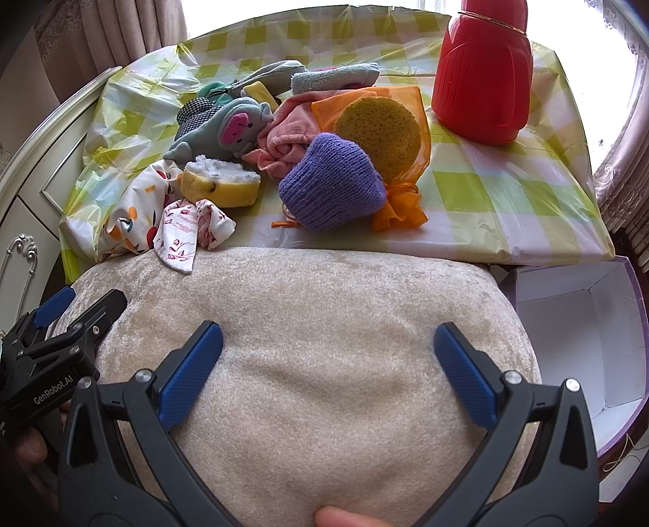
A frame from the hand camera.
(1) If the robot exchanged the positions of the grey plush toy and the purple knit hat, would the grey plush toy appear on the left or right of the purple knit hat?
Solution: Right.
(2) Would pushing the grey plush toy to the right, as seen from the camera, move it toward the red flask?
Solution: Yes.
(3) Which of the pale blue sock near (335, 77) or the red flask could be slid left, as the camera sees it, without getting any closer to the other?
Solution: The pale blue sock.
